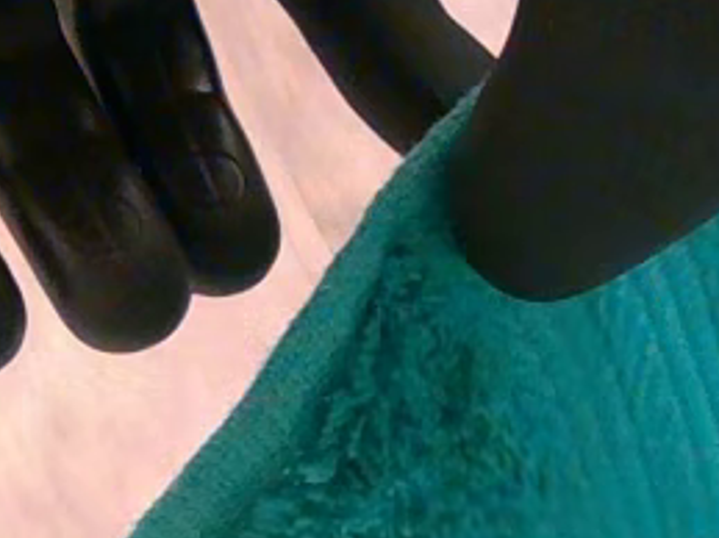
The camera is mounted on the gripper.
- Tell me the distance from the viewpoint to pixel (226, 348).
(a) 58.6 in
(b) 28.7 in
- (b)
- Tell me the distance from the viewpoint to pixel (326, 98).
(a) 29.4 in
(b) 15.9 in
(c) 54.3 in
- (a)
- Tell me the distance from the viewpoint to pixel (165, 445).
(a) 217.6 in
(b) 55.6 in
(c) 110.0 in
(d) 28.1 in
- (d)
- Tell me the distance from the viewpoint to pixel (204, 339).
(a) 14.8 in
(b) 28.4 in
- (b)
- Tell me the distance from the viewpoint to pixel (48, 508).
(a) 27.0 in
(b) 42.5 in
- (a)
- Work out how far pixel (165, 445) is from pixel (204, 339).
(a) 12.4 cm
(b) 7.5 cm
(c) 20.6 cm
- (b)
